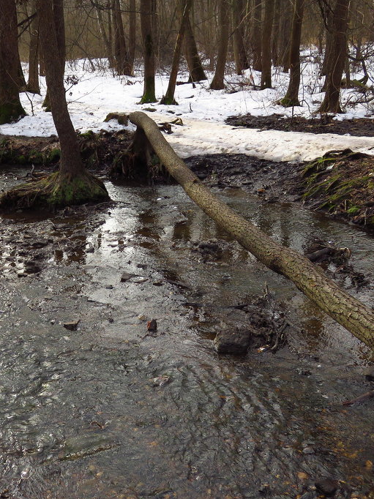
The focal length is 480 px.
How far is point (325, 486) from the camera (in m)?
3.22
